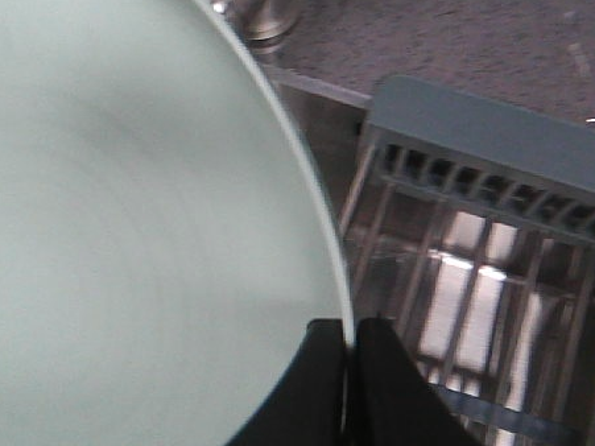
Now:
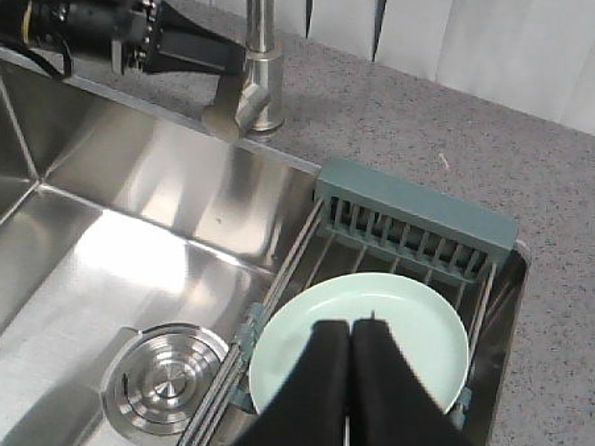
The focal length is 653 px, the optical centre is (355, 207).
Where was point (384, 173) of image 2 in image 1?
[478, 97]
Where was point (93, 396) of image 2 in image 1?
hidden
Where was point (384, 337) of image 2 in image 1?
on the gripper
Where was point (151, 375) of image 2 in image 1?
hidden
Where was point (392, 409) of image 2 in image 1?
on the gripper
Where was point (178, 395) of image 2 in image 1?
hidden
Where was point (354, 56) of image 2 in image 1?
out of view
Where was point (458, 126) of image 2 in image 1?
out of view
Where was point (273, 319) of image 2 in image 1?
hidden
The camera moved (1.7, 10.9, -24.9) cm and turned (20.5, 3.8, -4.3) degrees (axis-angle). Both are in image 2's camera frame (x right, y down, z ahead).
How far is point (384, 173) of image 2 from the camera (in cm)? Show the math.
In image 1: (478, 97)
Lens distortion: small
With the camera's turn undone = (478, 97) rotated by (-20.5, -3.8, 4.3) degrees = (433, 341)
Shift in y = 341 - 173 = 168 px
Pixels from centre = 341 - 207 = 134 px
Depth = (focal length * move down - pixels from centre * move ahead) / shift = (653 * 10.9 - 134 * (-24.9)) / 168 = (7117.7 - (-3336.6)) / 168 = 10454.3 / 168 = 62.2 cm
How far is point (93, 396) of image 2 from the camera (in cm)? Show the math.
In image 1: hidden, so can't triangulate
Estimated depth: about 67.3 cm
